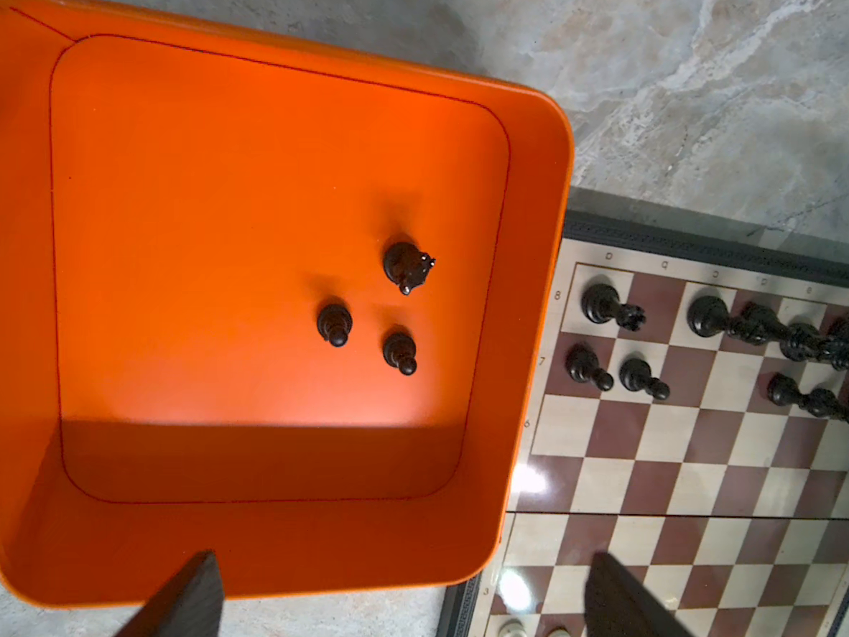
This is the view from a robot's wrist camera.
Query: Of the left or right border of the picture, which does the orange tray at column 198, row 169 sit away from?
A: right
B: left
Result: A
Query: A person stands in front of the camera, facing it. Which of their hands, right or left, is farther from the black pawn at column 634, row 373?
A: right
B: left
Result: A
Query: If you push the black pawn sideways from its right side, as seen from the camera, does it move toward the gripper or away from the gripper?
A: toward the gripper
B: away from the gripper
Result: A
